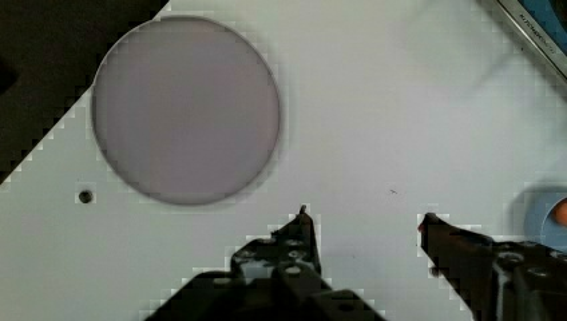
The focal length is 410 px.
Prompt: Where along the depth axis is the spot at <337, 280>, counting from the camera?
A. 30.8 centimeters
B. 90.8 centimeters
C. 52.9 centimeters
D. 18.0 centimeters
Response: C.

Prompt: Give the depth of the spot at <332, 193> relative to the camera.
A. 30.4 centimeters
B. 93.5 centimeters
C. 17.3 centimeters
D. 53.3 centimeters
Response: D.

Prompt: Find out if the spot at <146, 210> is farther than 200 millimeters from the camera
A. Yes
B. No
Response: A.

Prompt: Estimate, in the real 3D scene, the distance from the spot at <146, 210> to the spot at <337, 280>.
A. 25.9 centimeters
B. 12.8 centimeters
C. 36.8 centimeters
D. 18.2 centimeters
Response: A.

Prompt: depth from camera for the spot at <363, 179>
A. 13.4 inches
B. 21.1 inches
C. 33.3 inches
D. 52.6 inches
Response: B.

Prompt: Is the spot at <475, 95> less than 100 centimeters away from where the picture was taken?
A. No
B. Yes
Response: B.

